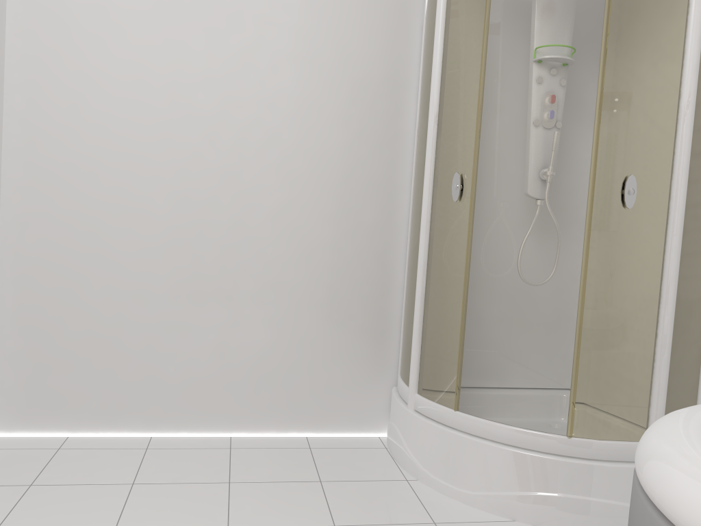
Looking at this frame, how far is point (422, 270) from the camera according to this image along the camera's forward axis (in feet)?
7.83

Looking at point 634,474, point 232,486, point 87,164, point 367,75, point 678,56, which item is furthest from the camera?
point 367,75

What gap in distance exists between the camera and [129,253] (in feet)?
8.31

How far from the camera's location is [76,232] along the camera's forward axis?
2.49 meters

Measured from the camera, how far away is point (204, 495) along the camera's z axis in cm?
208

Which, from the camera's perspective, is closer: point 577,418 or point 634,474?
point 634,474

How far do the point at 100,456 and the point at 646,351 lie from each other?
202cm

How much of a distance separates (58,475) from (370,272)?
4.76ft

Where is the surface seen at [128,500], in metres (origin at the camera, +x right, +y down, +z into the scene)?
(-0.74, 0.79, 2.01)

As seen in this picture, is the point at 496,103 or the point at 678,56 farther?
the point at 496,103

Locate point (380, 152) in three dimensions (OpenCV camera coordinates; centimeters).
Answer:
(13, -49, 270)

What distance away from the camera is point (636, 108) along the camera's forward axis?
6.33ft

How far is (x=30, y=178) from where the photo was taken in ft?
8.02

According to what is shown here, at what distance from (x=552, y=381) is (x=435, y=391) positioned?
0.88 m

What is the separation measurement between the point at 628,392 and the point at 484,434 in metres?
0.49

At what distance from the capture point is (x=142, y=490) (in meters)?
2.09

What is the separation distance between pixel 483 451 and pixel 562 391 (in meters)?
0.95

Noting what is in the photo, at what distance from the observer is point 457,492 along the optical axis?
7.12 feet

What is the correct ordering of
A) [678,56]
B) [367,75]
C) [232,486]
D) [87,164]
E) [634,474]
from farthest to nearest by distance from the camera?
[367,75]
[87,164]
[232,486]
[678,56]
[634,474]

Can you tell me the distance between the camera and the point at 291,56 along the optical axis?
2599 mm

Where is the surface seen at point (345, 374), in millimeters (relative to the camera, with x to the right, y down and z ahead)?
(-23, 502, 2741)

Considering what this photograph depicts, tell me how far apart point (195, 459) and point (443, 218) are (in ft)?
4.41

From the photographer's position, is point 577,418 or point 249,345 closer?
point 577,418
